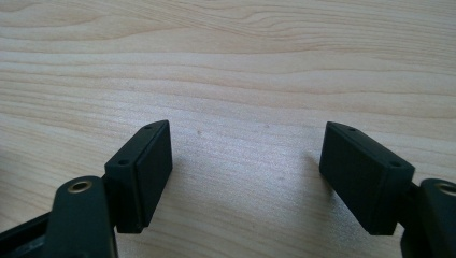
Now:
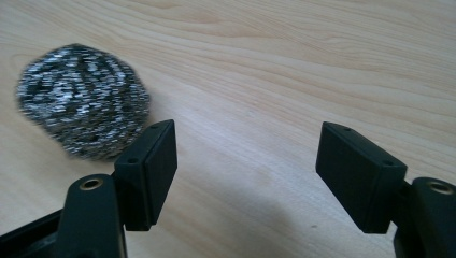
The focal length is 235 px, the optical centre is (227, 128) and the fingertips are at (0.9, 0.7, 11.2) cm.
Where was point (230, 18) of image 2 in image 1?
[114, 11]
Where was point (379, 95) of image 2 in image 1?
[324, 82]
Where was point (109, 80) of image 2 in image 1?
out of view
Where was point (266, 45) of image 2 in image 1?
[167, 41]
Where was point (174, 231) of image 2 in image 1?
out of view
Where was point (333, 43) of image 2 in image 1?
[256, 21]
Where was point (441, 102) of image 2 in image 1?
[398, 76]
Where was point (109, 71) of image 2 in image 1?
out of view
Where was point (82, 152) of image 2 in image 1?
out of view
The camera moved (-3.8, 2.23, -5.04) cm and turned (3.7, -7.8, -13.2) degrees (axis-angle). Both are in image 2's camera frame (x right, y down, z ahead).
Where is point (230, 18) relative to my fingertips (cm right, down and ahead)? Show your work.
Match in image 1: (114, 11)
Lens distortion: small
With the camera's turn undone = (114, 11) rotated by (-3.7, 7.8, 13.2) degrees = (179, 17)
Parallax in x = 179 - 230 = -51 px
Pixels from centre = 179 - 227 = -48 px
Depth = (focal length × move right - pixels from centre × move ahead) / parallax = (235 × (-3.8) - (-48) × (-5.04)) / (-51) = (-893 - 241.92) / (-51) = -1134.92 / (-51) = 22.3 cm
Right of the camera = (x - centre x) × depth / focal length = (230 - 227) × 22.3 / 235 = 0.3 cm
Down from the camera = (y - centre y) × depth / focal length = (18 - 128) × 22.3 / 235 = -10.4 cm
From the fingertips = (right, down, depth) - fingertips = (0.3, -10.4, 22.3) - (0.9, 0.7, 11.2) = (-0.6, -11.1, 11.1) cm
Would closing now pinch that exact spot? no
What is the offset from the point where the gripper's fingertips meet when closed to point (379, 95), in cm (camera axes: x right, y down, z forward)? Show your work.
Match in image 1: (324, 82)
Lens distortion: small
With the camera's turn undone = (324, 82) rotated by (-3.7, 7.8, 13.2) degrees = (370, 123)
Parallax in y = 123 - 95 = 28 px
Pixels from centre = 123 - 128 = -5 px
Depth = (focal length × move down - pixels from centre × move ahead) / parallax = (235 × 2.23 - (-5) × (-5.04)) / 28 = (524.05 - 25.2) / 28 = 498.85 / 28 = 17.8 cm
Right of the camera = (x - centre x) × depth / focal length = (379 - 227) × 17.8 / 235 = 11.5 cm
Down from the camera = (y - centre y) × depth / focal length = (95 - 128) × 17.8 / 235 = -2.5 cm
From the fingertips = (right, down, depth) - fingertips = (11.5, -2.5, 17.8) - (0.9, 0.7, 11.2) = (10.6, -3.2, 6.6) cm
Would closing now pinch that exact spot? no
